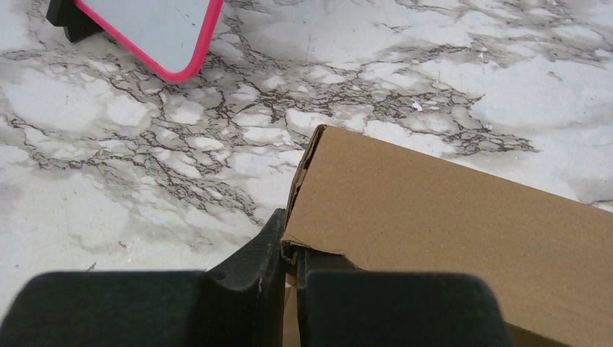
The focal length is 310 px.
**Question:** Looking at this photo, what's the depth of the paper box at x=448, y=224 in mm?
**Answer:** 103mm

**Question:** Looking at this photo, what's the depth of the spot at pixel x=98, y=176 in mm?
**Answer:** 203mm

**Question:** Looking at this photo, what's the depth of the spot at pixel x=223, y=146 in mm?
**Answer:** 217mm

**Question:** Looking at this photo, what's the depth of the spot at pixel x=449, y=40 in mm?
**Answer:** 272mm

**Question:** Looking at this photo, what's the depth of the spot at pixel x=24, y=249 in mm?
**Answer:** 181mm

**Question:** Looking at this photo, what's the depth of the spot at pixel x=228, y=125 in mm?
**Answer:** 224mm

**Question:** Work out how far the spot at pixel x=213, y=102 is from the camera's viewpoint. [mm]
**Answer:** 233mm

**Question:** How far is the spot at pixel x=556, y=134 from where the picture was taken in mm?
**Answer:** 233mm

